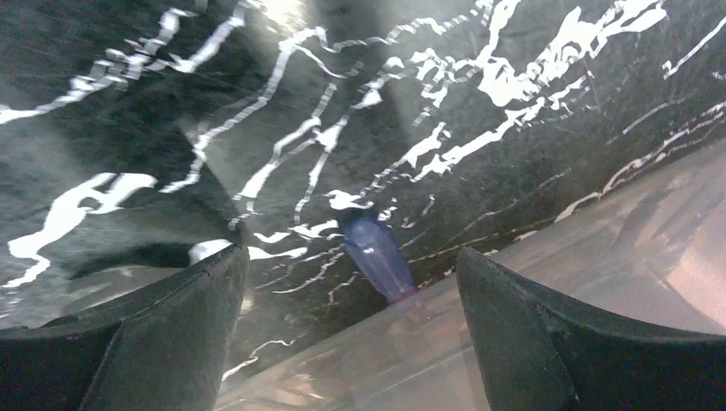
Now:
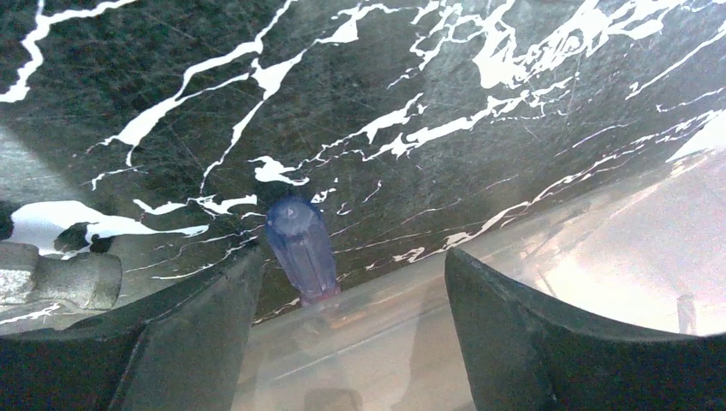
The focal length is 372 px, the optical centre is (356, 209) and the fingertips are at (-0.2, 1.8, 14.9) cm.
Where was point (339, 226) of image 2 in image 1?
[408, 238]
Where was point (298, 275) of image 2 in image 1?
[379, 282]
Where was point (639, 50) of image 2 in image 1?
[652, 36]
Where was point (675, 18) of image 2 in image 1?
[677, 2]
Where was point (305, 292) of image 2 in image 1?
[387, 295]
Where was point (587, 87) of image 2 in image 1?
[608, 80]
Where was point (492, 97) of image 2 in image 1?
[509, 110]
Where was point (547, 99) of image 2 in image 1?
[568, 100]
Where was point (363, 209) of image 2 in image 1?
[424, 220]
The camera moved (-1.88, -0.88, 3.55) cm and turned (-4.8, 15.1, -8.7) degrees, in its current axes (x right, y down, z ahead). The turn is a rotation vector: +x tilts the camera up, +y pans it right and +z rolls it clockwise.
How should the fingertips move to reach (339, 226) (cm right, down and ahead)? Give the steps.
In image 1: (408, 238)
Lens distortion: small
Corrected for the turn = (408, 238) rotated by (4.8, -15.1, 8.7) degrees = (307, 207)
Parallax in x = 307 − 339 = -32 px
Pixels from centre = 307 − 356 = -49 px
Depth = (focal length × move right − pixels from centre × move ahead) / parallax = (372 × (-1.88) − (-49) × 3.55) / (-32) = (-699.36 − (-173.95)) / (-32) = -525.41 / (-32) = 16.4 cm
Right of the camera = (x − centre x) × depth / focal length = (339 − 356) × 16.4 / 372 = -0.7 cm
Down from the camera = (y − centre y) × depth / focal length = (226 − 209) × 16.4 / 372 = 0.7 cm
Offset = (right, down, depth) − fingertips = (-0.7, 0.7, 16.4) − (-0.2, 1.8, 14.9) = (-0.5, -1.1, 1.5) cm
Would the fingertips close on that exact spot? no
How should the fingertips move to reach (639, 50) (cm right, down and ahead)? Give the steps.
In image 1: (652, 36)
Lens distortion: small
Corrected for the turn = (652, 36) rotated by (4.8, -15.1, 8.7) degrees = (545, 63)
Parallax in x = 545 − 639 = -94 px
Pixels from centre = 545 − 356 = 189 px
Depth = (focal length × move right − pixels from centre × move ahead) / parallax = (372 × (-1.88) − 189 × 3.55) / (-94) = (-699.36 − 670.95) / (-94) = -1370.31 / (-94) = 14.6 cm
Right of the camera ≈ 11.3 cm
Down from the camera ≈ -6.4 cm
Offset = (right, down, depth) − fingertips = (11.3, -6.4, 14.6) − (-0.2, 1.8, 14.9) = (11.5, -8.2, -0.3) cm
Would the fingertips close on that exact spot? no
